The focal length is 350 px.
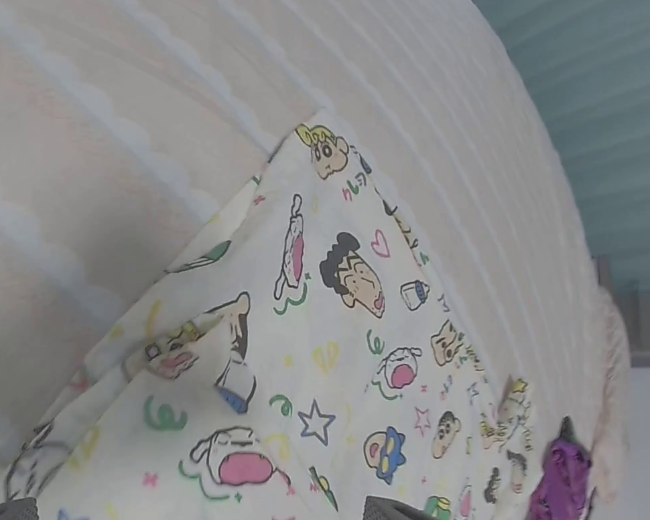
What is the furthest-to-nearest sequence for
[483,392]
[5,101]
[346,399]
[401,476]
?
[483,392] > [401,476] > [346,399] > [5,101]

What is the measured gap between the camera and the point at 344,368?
22.6 cm

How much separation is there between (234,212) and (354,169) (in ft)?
0.398

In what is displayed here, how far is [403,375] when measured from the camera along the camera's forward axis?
27.3 cm

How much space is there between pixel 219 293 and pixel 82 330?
0.223 feet

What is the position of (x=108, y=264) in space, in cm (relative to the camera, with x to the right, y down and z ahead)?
(-9.8, -0.1, 14.1)

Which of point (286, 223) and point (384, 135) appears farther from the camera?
point (384, 135)

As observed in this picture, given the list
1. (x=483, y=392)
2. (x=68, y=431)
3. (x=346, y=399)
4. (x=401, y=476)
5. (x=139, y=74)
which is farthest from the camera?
(x=483, y=392)

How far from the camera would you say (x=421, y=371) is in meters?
0.294

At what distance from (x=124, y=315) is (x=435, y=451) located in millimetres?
295

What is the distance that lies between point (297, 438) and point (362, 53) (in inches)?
14.04

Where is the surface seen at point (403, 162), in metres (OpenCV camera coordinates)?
(0.075, -0.091, 0.341)

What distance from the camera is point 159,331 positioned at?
141 millimetres

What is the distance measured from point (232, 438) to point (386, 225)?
0.204 metres

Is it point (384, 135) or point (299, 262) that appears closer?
point (299, 262)

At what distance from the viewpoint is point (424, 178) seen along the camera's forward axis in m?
0.363

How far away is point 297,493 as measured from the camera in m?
0.165

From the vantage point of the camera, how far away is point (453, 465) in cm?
31.7

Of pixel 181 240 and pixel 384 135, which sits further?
pixel 384 135

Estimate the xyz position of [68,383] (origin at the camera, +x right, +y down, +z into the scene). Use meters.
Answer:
(-0.107, 0.051, 0.114)

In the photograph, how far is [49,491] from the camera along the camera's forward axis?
0.262 ft

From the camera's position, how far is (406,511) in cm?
7.7

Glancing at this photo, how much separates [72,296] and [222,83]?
16.7cm
